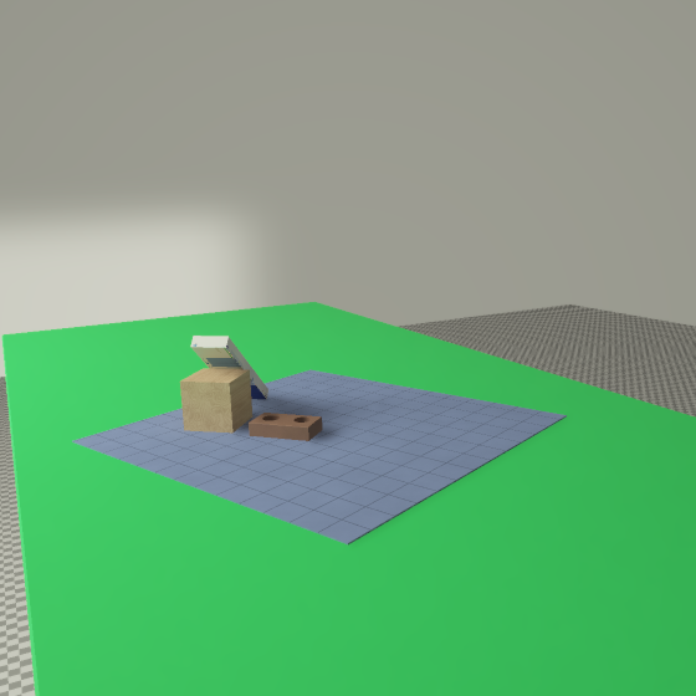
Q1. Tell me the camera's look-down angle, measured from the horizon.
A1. 12 degrees

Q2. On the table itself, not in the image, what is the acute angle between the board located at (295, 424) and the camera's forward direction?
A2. 69 degrees

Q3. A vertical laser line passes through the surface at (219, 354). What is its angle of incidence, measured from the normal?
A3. 39 degrees

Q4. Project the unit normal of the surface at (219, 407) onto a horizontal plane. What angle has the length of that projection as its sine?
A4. 90 degrees

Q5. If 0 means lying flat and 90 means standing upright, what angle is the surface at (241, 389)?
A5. 90 degrees

